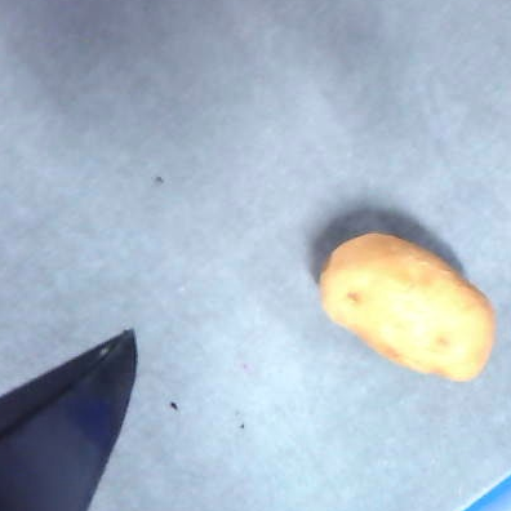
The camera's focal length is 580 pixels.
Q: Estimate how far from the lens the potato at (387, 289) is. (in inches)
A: Roughly 10.8 in from the viewpoint.
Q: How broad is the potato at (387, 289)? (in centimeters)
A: About 5.4 cm across.
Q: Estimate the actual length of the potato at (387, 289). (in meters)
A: close to 0.091 m
